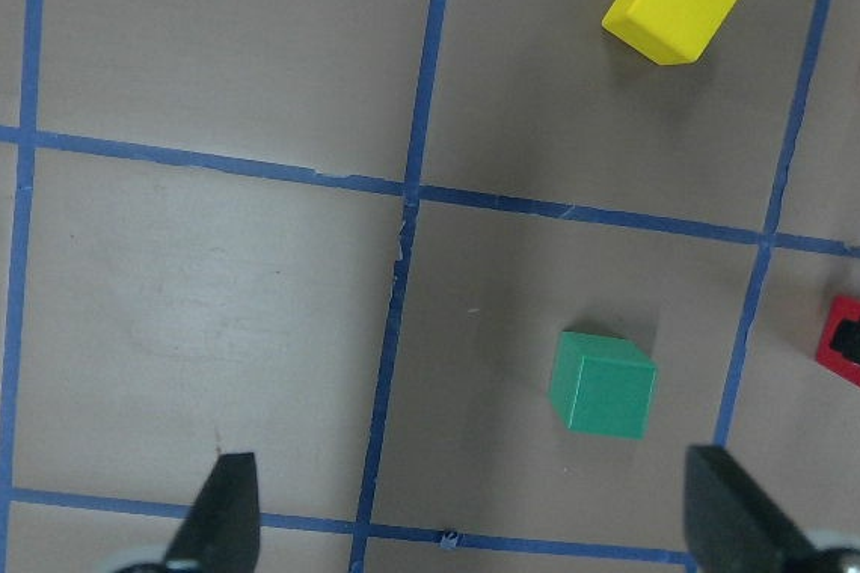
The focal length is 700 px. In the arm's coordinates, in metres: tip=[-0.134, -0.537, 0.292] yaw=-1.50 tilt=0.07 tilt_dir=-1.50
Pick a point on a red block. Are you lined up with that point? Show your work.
Red block: at (848, 308)
Spot straight below the gripper: (401, 251)
Error right in the image ≈ 0.301 m
Error up in the image ≈ -0.046 m
Image right, in the arm's axes = (cos(yaw), sin(yaw)) = (cos(-1.50), sin(-1.50)) = (0.071, -0.997)
Image up, in the arm's axes = (-sin(yaw), cos(yaw)) = (0.997, 0.071)
Move = error right * image right + error up * image up = 0.301 * (0.071, -0.997) + (-0.046) * (0.997, 0.071) = (-0.024, -0.303) m
New position = tip + move = (-0.134, -0.537) + (-0.024, -0.303) = (-0.158, -0.840) m
Length of the move = sqrt((-0.024)^2 + (-0.303)^2) = 0.304 m
Lined up (within 0.02 m)? 0.304 >= 0.02, so no
